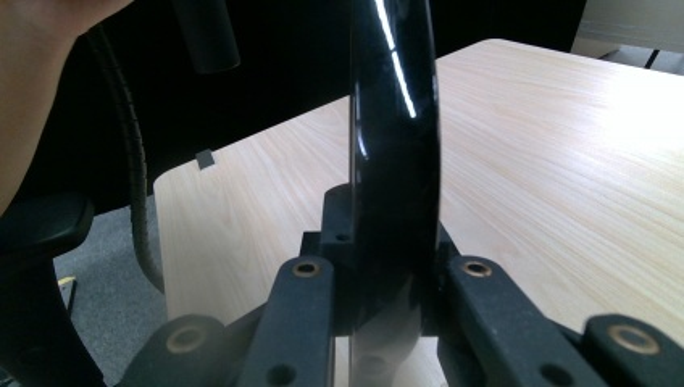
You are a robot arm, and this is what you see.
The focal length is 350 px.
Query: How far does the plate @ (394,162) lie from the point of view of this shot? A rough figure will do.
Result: 0.07 metres.
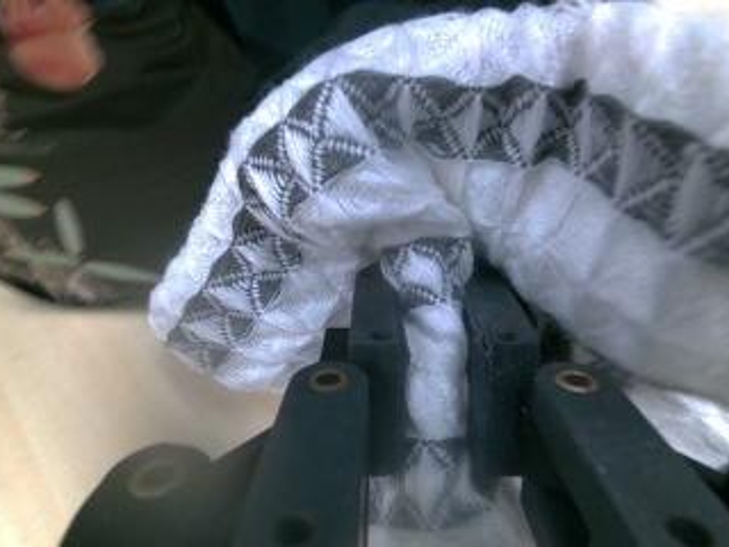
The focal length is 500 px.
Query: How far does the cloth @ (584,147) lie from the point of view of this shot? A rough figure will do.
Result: 0.08 metres.
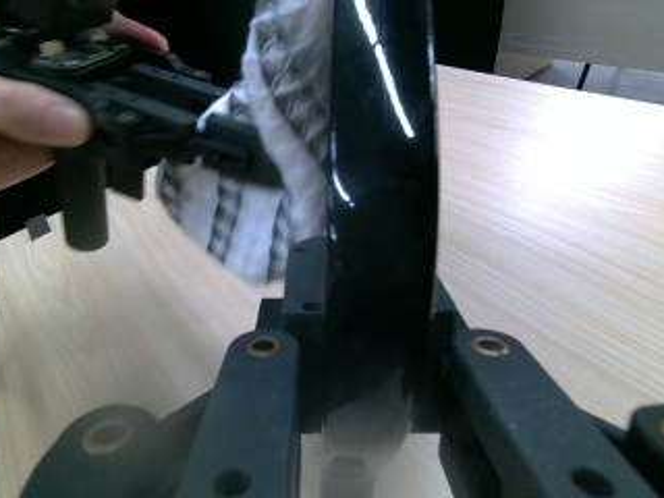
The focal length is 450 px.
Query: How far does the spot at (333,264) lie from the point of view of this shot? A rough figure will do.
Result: 0.07 metres.
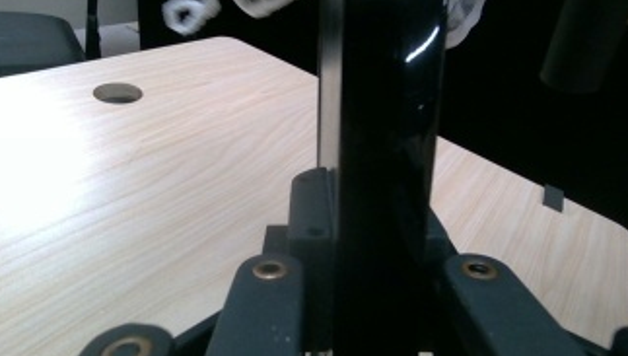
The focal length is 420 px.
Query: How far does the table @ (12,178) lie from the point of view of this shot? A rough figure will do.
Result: 0.32 metres.
